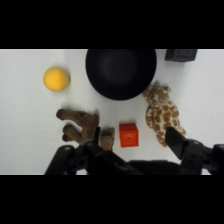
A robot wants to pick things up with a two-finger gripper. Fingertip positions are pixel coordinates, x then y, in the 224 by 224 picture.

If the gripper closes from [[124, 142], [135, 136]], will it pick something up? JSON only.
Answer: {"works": false, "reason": "too_narrow"}

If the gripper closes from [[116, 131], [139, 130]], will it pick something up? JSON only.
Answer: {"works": true}

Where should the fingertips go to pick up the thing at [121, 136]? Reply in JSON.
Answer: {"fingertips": [[116, 135], [140, 133]]}

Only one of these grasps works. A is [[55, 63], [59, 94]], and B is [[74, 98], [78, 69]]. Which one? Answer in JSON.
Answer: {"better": "A", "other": "misses"}

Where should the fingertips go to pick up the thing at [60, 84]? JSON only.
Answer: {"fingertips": [[55, 63], [60, 94]]}

